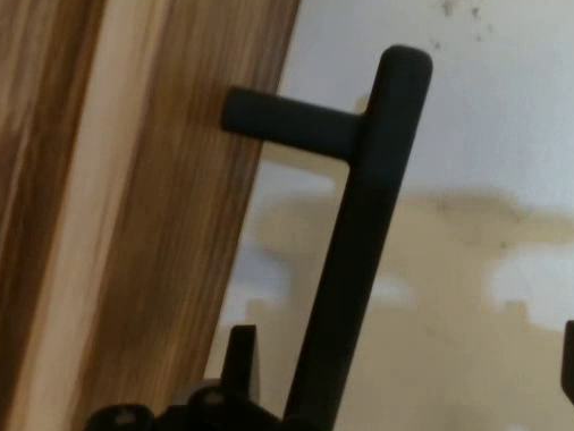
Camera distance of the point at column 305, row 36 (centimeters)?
approx. 26.0 centimeters
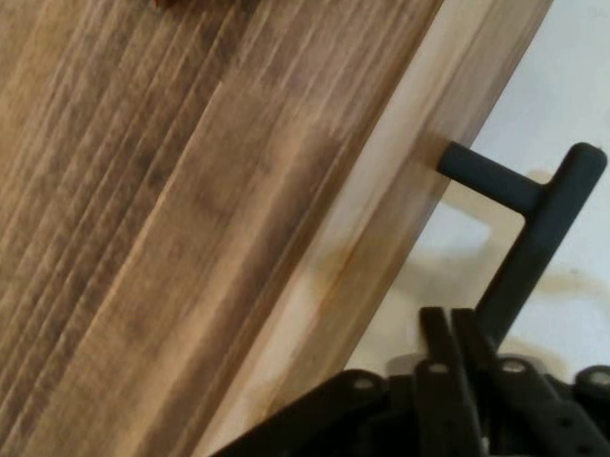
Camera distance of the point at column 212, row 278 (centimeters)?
approx. 22.0 centimeters
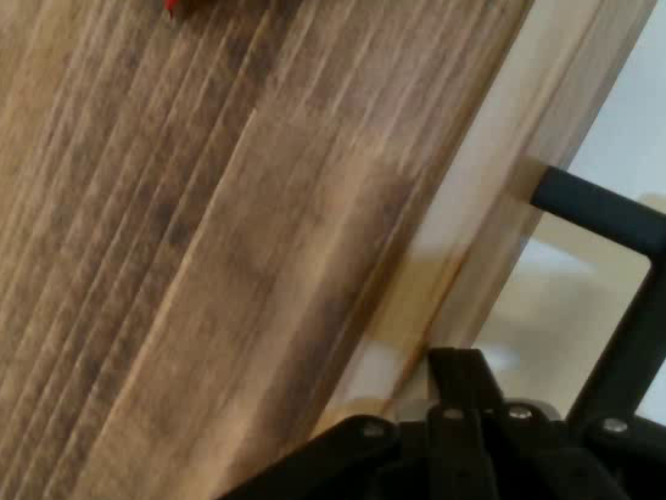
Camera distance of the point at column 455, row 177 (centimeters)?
approx. 18.4 centimeters
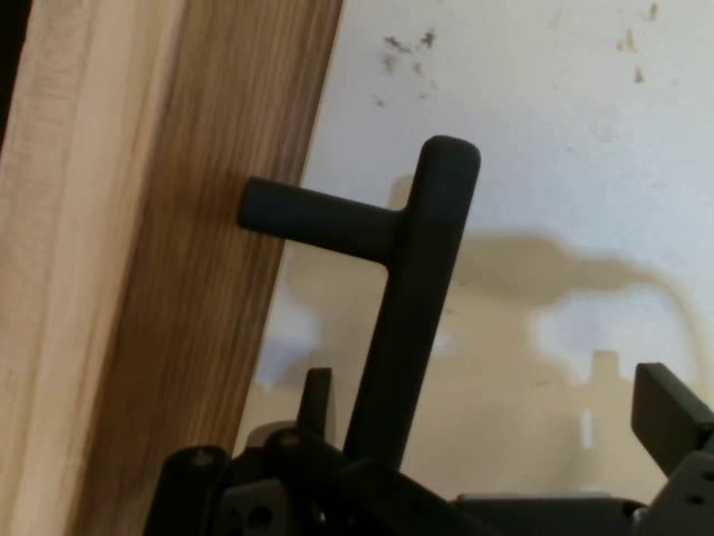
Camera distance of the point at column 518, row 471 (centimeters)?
approx. 22.7 centimeters
